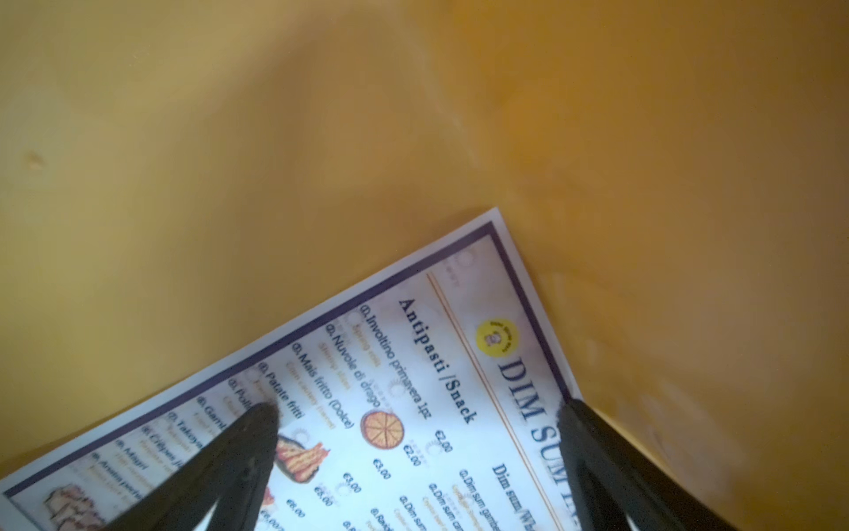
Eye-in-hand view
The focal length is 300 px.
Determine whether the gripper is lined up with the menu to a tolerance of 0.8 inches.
yes
